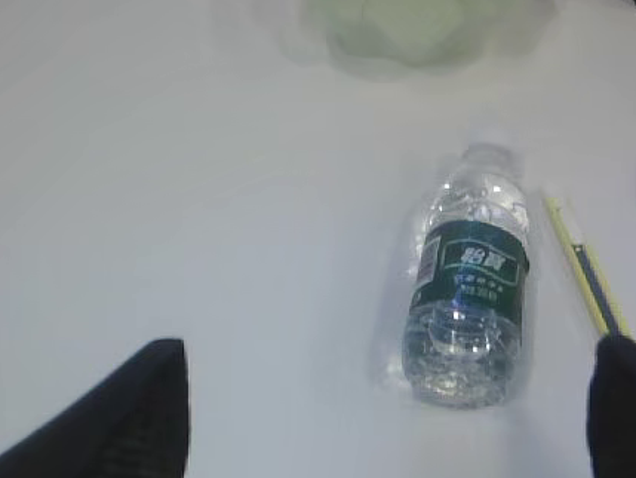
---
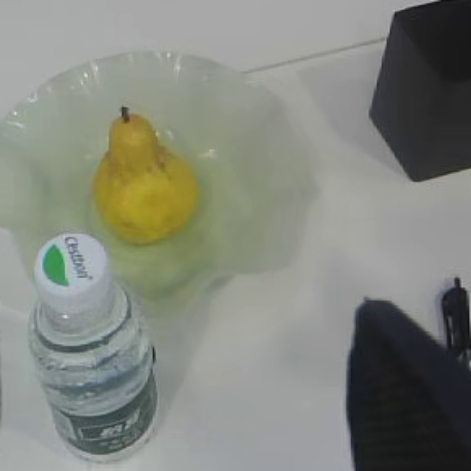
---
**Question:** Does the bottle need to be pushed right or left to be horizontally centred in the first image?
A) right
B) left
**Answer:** B

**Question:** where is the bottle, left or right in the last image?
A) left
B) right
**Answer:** A

